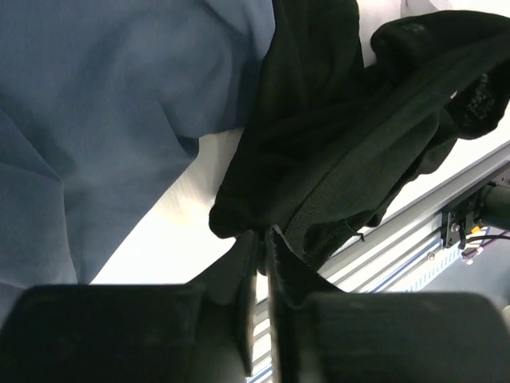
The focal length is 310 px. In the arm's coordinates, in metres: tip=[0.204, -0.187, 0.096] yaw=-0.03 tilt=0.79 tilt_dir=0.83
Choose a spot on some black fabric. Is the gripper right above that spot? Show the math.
Black fabric: at (434, 96)
Where the gripper would land: (195, 190)
Offset right in the image ≈ 0.109 m
Offset up in the image ≈ 0.062 m
Image right, in the arm's axes = (cos(yaw), sin(yaw)) = (cos(-0.03), sin(-0.03)) = (1.000, -0.030)
Image up, in the arm's axes = (-sin(yaw), cos(yaw)) = (0.030, 1.000)
Move = offset right * image right + offset up * image up = 0.109 * (1.000, -0.030) + 0.062 * (0.030, 1.000) = (0.111, 0.059) m
Goal = tip + move = (0.204, -0.187) + (0.111, 0.059) = (0.315, -0.128) m
Length of the move = sqrt(0.111^2 + 0.059^2) = 0.126 m
Lined up (within 0.02 m)? 0.126 >= 0.02, so no
